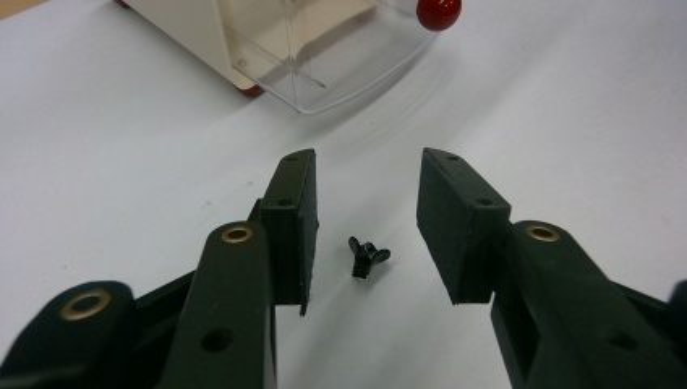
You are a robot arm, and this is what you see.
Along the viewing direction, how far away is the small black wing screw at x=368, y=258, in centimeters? 13.2 cm
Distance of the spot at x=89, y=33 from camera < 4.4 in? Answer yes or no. no
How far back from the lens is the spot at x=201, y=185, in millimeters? 161 mm
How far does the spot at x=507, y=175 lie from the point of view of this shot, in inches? 6.5 in
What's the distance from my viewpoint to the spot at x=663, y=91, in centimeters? 19.7 cm
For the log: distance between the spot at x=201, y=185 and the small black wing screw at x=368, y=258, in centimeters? 8.5 cm
